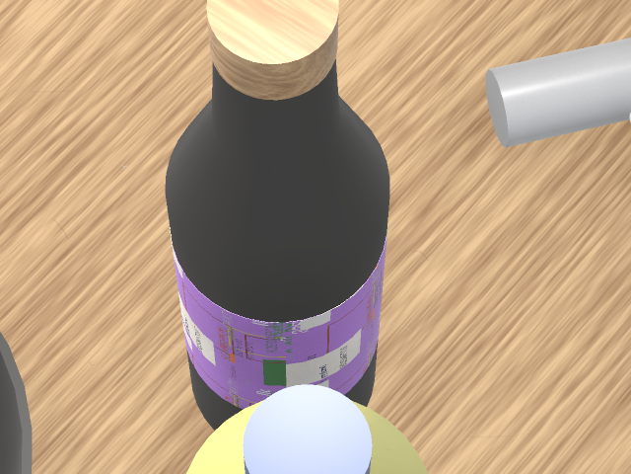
The camera's distance to pixel x=585, y=83 comes out to 27.9 inches.
When pixel x=161, y=196 and pixel x=318, y=253 are compared by distance to the camera, the closer is pixel x=318, y=253.
The distance from the camera to the bottle at x=277, y=214 is 21.1 inches.
Pixel x=161, y=196 and the bottle at x=277, y=214 sit about 7.4 inches from each other.
The scene depth at pixel x=353, y=387 is 25.6 inches.
A straight line from pixel x=530, y=237 to pixel x=353, y=387 would be 3.9 inches long.
Measured from the camera, pixel x=530, y=237 sits behind pixel x=233, y=424 by 6.6 inches.
